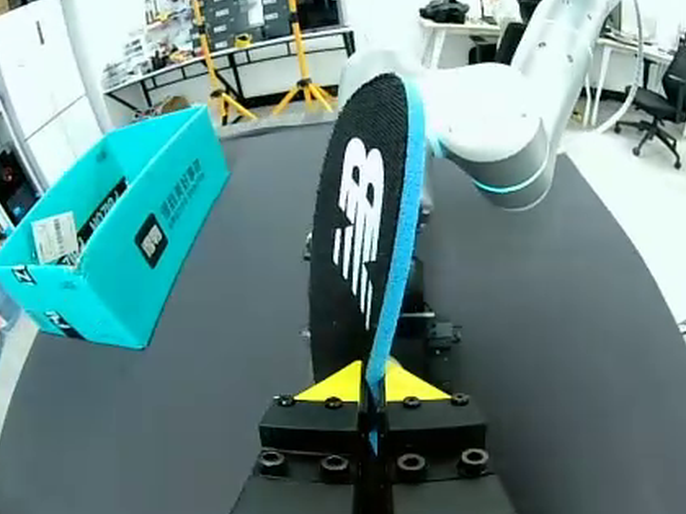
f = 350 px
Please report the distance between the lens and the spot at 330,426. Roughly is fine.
About 76 millimeters.
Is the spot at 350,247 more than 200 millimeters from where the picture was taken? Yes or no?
No.
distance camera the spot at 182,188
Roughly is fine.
About 493 millimeters.
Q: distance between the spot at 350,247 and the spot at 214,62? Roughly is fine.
About 3347 millimeters.
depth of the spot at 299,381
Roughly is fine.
About 344 millimeters.
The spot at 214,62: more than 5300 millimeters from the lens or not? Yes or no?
No.
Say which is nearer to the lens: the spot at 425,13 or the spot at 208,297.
The spot at 208,297.
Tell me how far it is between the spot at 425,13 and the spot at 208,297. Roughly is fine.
About 2558 millimeters.
